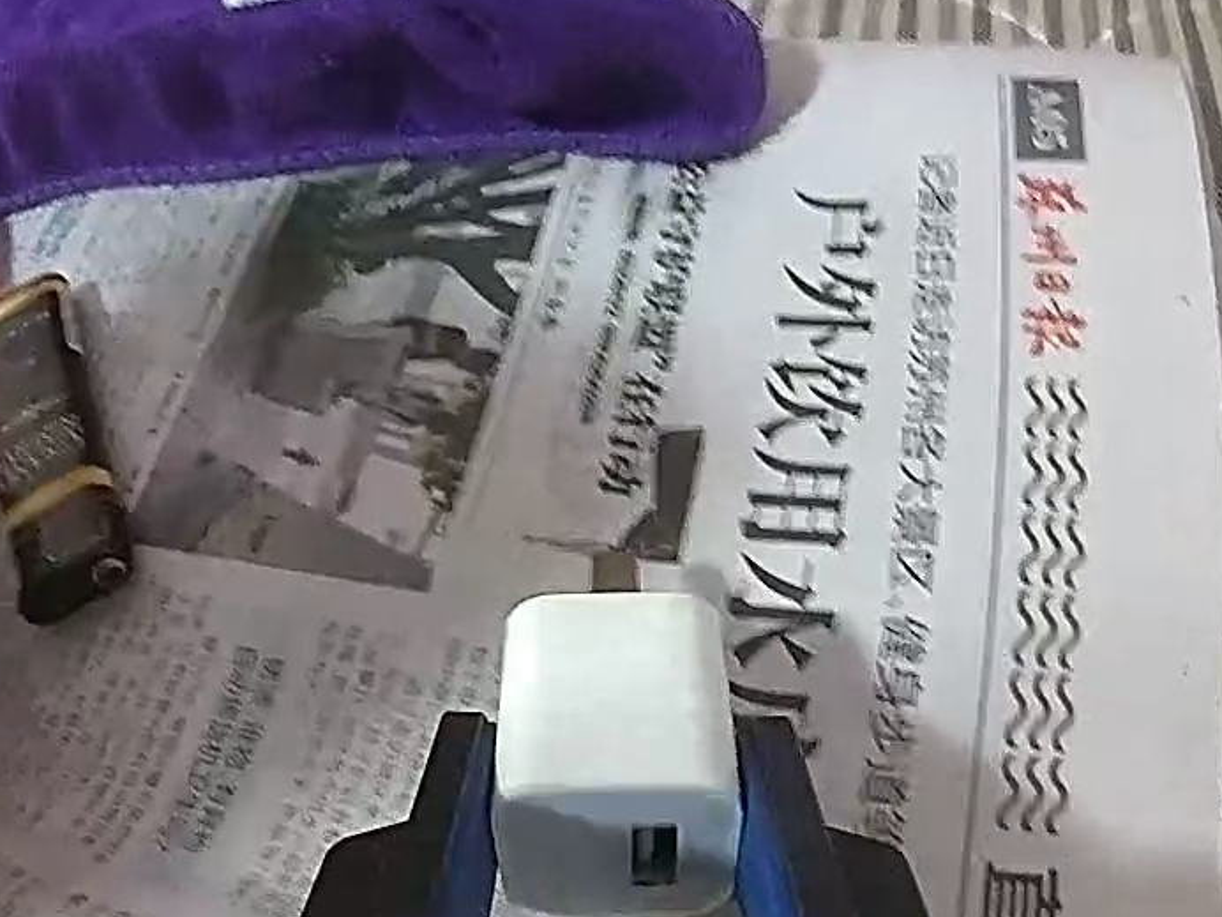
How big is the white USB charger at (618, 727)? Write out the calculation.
Physical span ≈ 3.7 cm
Edges: (618, 592), (618, 916)
Span in the image = 916 − 592 = 324 px
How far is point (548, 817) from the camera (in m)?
0.11
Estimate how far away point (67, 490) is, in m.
0.17
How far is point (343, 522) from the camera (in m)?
0.17
